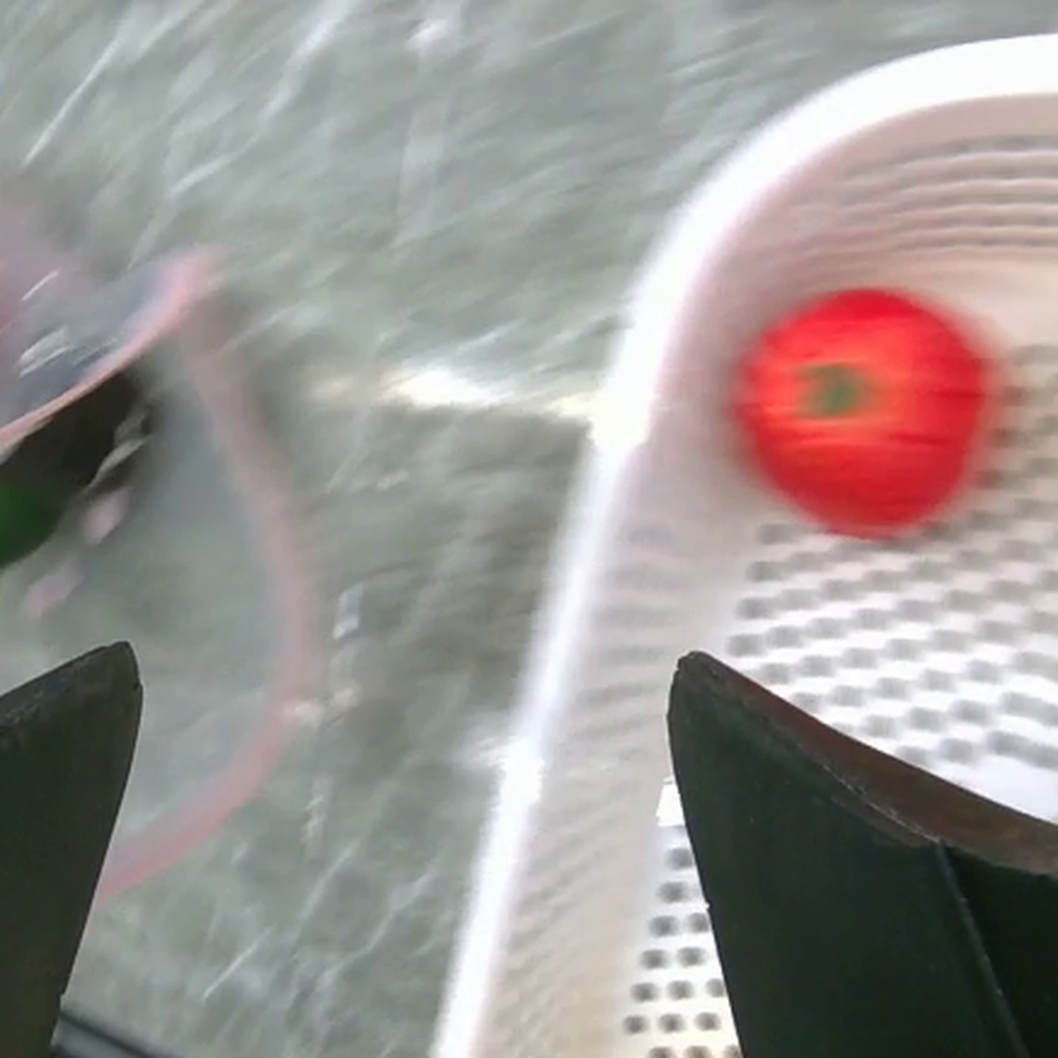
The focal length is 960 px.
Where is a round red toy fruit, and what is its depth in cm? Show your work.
Pixel: (865, 393)
Opposite edges: (783, 323), (952, 492)
Apparent size = √((952 − 783)² + (492 − 323)²) = 239 px
Real size ≈ 5.7 cm
Depth = focal length × real size ÷ apparent size = 960 × 5.7 ÷ 239 = 22.9 cm
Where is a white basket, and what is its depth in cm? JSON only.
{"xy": [1001, 180], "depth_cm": 22.2}
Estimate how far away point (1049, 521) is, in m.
0.26
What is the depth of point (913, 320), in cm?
22.1
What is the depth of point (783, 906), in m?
0.10
